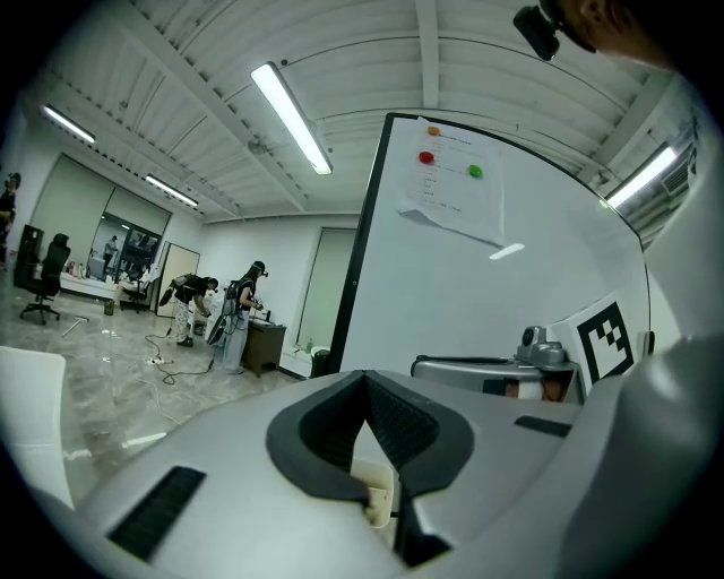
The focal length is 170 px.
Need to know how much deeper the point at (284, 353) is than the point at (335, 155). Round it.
Around 0.8 metres.
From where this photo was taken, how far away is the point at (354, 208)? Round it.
Around 2.8 metres.
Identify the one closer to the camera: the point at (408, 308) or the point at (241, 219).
The point at (408, 308).
